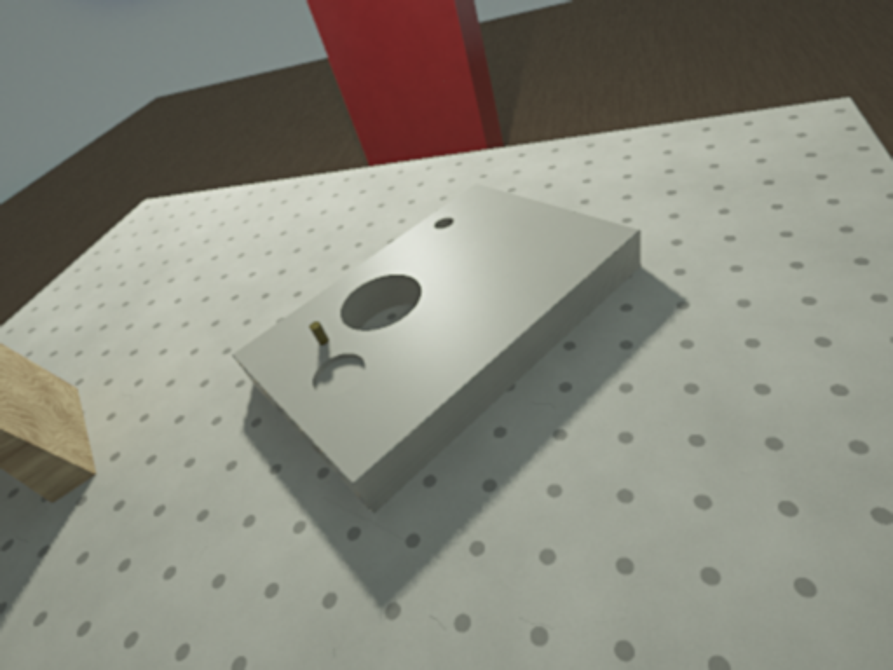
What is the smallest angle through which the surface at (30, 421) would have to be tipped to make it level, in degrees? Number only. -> 79
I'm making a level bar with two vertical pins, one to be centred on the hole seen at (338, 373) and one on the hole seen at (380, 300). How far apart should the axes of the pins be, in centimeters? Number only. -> 5.5
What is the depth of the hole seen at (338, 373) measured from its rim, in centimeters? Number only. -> 0.4
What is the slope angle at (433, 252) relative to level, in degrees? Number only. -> 0
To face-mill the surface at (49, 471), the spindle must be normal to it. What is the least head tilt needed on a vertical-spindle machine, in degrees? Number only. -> 90
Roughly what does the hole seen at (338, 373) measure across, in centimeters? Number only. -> 2.8
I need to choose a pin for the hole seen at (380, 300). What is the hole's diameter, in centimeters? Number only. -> 5.0
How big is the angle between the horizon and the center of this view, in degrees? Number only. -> 41
